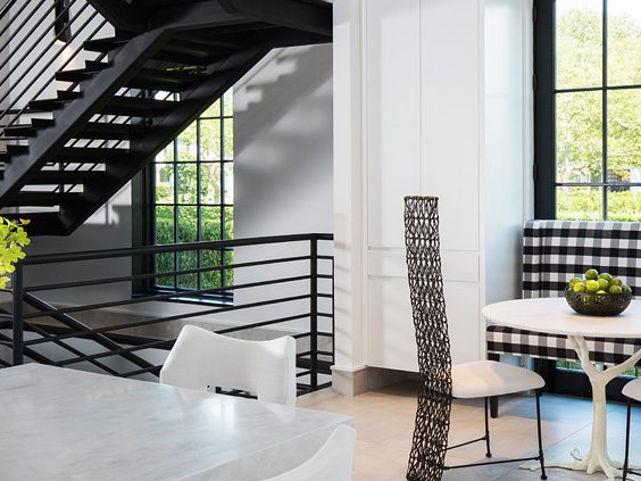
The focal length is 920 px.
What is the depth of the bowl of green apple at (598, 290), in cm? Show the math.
Opposite edges: (564, 293), (632, 293)
True span: about 26.5 cm
Apparent span = 632 - 564 = 68 px
Distance from the camera = focal length * true span / apparent span = 920 * 26.5 / 68 = 358.5 cm
